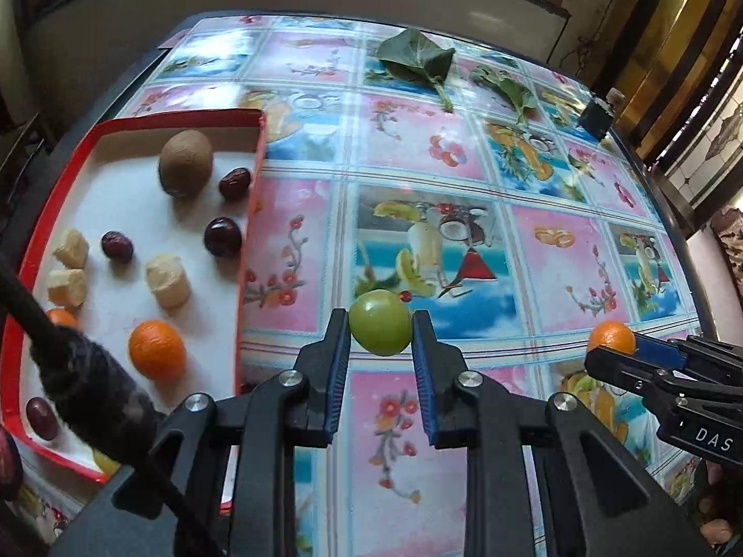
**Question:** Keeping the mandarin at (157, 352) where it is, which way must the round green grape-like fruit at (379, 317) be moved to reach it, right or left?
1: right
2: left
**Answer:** 2

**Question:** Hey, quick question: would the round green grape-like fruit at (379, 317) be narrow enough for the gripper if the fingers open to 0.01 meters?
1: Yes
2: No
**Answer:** 2

